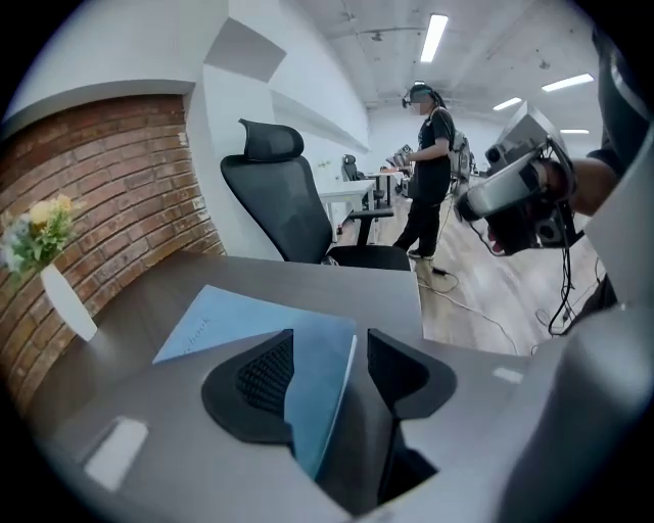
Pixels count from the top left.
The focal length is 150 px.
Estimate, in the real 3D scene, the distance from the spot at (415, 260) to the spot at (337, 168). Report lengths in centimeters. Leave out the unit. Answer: 165.3
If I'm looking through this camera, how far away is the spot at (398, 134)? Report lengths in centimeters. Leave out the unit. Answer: 335.6
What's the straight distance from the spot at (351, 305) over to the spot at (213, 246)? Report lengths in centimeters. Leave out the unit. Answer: 74.8
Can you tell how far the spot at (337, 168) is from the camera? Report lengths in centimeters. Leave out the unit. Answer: 206.1
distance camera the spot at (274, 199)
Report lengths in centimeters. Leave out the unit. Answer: 52.3
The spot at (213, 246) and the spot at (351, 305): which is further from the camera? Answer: spot at (213, 246)
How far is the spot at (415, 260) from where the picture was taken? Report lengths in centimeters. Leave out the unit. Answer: 149.1
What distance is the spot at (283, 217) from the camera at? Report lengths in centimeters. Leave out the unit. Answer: 55.1
